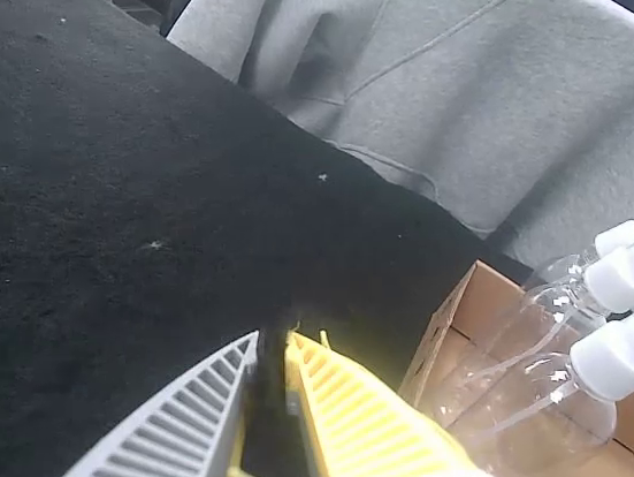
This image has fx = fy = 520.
Between the box at (x=447, y=324) and the spot at pixel (x=624, y=52), the object deeper in the scene is the spot at pixel (x=624, y=52).
Seen from the camera, the spot at pixel (x=503, y=58) lies at a depth of 56.5 cm.
A string stretched from the box at (x=447, y=324) to the spot at pixel (x=624, y=52) would measure 42.6 cm.
